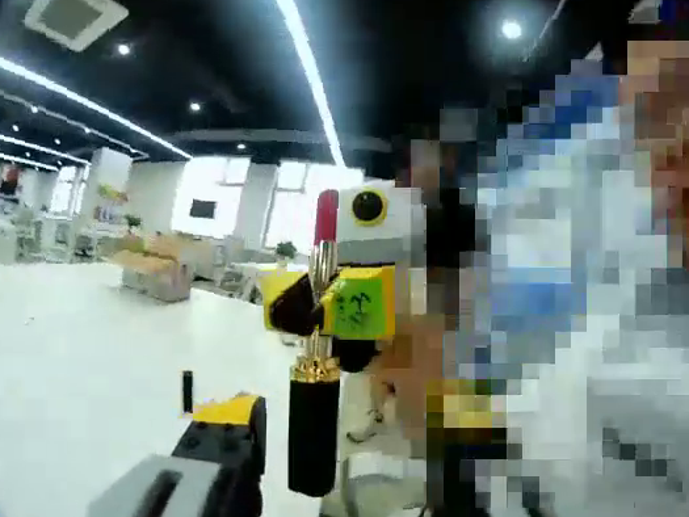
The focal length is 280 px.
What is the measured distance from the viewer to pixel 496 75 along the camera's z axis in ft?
6.497

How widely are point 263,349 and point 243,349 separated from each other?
0.045m

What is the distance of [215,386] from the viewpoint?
1.138 ft

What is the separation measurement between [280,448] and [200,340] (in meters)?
0.342

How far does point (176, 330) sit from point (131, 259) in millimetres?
321

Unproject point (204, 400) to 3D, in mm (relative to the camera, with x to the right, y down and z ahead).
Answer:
(-188, 188, 298)

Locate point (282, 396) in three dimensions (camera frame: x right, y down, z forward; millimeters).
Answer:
(-93, 207, 371)

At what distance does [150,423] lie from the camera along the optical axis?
21.1cm

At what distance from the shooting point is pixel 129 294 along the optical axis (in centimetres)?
63.3

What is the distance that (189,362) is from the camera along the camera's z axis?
0.390 metres

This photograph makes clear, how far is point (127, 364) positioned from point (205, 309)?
1.424 feet

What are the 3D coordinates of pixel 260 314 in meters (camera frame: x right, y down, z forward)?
(-0.266, 0.176, 0.837)

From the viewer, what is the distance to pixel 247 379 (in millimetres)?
397

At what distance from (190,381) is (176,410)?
71mm

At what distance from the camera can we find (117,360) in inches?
11.84

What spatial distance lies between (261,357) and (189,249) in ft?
1.616

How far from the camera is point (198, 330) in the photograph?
1.816ft

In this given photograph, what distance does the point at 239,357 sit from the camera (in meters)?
0.474
